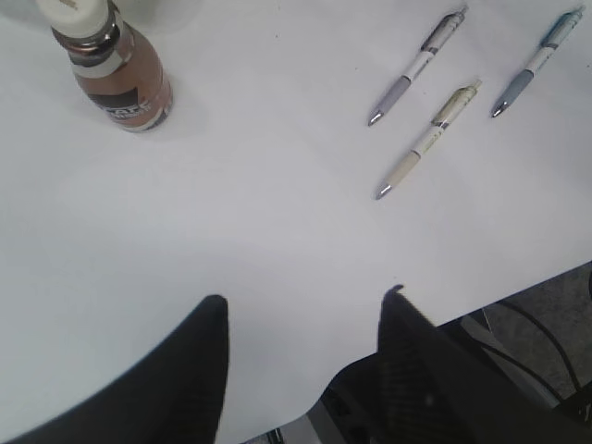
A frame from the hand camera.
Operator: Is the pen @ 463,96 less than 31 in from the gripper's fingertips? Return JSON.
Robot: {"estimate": true}
